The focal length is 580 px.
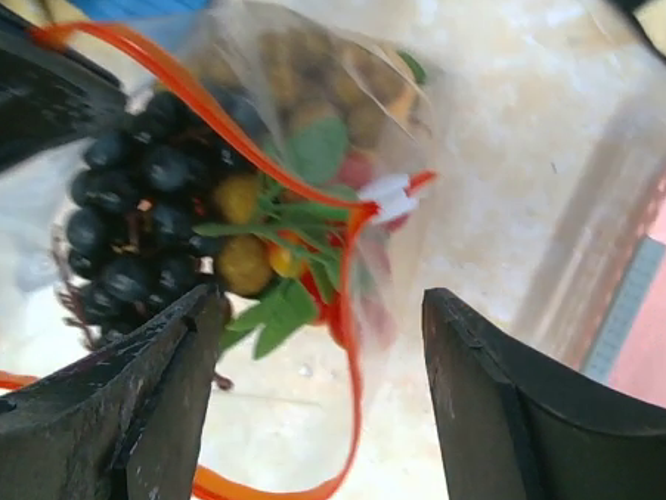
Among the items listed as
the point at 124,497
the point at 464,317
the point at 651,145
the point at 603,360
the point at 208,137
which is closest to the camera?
the point at 124,497

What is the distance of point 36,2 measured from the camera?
1.287 feet

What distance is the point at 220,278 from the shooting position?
246 mm

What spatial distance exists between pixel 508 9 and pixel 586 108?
0.082 metres

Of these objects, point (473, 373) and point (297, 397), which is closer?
point (473, 373)

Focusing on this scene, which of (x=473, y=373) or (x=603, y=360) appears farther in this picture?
(x=603, y=360)

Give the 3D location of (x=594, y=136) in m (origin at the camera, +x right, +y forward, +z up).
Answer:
(0.164, 0.357, 0.071)

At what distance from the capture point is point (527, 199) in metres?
0.363

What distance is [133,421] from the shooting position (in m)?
0.084

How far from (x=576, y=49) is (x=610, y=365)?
0.659 ft

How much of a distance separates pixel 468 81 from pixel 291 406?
0.794 feet

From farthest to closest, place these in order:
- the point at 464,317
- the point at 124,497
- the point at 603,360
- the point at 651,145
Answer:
the point at 651,145, the point at 603,360, the point at 464,317, the point at 124,497

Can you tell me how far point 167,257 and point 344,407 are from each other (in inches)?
7.78

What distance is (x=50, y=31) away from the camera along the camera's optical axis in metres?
0.151

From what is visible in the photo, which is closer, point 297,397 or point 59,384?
point 59,384

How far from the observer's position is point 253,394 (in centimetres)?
39.1

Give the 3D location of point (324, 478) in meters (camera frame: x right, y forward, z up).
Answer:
(-0.006, 0.384, -0.148)

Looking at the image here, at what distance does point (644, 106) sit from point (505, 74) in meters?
0.087

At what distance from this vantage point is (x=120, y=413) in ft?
0.256

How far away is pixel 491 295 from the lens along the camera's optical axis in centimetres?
36.7

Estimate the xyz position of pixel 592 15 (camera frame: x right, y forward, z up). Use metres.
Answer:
(0.166, 0.357, 0.150)

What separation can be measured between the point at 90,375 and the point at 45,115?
4.01 inches

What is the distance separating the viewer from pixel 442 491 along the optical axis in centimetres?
37.2
